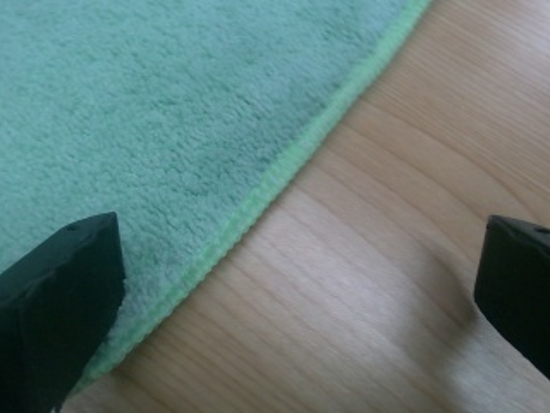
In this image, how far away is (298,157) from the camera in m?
0.116

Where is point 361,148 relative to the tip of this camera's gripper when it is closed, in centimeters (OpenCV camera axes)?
(2.1, -2.5, 0.5)

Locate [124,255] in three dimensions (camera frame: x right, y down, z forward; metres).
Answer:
(-0.036, 0.012, 0.088)

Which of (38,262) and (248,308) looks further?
(248,308)

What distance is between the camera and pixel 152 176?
0.108 meters

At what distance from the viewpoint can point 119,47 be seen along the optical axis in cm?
12.3

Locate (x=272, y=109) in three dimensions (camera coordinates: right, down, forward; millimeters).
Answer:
(-1, -31, 119)

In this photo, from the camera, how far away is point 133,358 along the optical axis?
0.093m

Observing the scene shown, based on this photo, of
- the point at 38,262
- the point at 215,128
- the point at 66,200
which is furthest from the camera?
the point at 215,128

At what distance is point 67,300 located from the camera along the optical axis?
0.210 feet

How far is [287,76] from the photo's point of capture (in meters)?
0.124

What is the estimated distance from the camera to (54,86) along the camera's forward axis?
118 mm

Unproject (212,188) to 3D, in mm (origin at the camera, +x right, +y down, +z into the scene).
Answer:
(-18, -5, 109)

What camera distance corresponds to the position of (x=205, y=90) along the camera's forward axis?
12.0 cm

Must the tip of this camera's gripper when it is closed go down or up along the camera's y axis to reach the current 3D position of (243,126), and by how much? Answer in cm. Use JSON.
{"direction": "up", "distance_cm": 3.1}

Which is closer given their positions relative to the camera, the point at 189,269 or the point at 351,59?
the point at 189,269

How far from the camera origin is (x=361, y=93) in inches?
4.94

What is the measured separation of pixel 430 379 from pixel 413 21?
0.392ft

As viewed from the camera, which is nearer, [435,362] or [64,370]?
[64,370]

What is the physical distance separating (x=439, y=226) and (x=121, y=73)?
110 millimetres

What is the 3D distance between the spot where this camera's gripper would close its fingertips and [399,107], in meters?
0.054

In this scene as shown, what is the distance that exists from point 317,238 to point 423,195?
0.036m

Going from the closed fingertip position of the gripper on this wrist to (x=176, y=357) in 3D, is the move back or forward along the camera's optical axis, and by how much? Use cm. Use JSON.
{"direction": "back", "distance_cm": 1.9}

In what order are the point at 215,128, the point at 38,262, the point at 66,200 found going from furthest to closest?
1. the point at 215,128
2. the point at 66,200
3. the point at 38,262

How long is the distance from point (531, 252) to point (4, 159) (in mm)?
123
